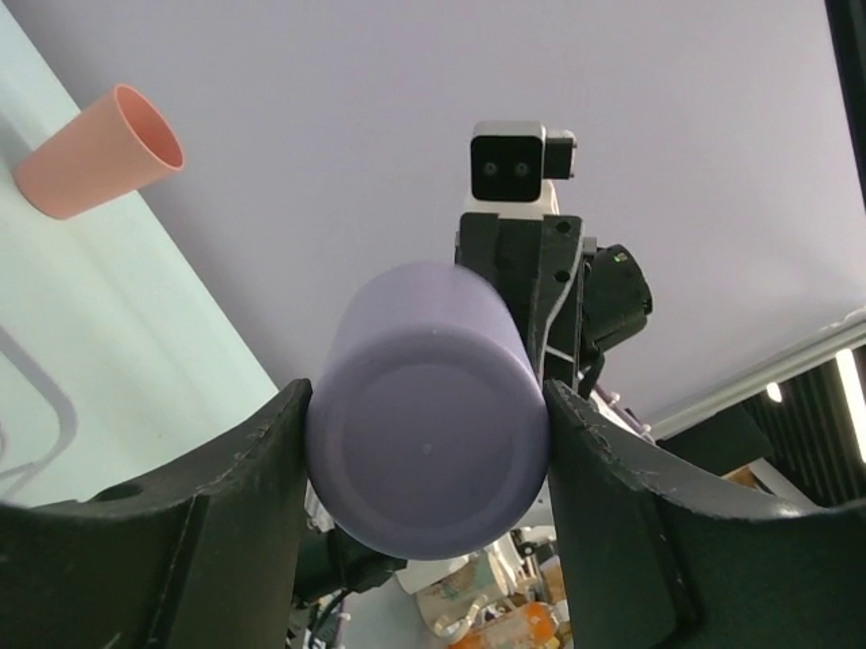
The salmon-pink cup — depth? -> 46.6 centimeters
How far are the salmon-pink cup at (118, 148) and the lavender plastic tumbler at (428, 442) from each other? -> 48.0 centimeters
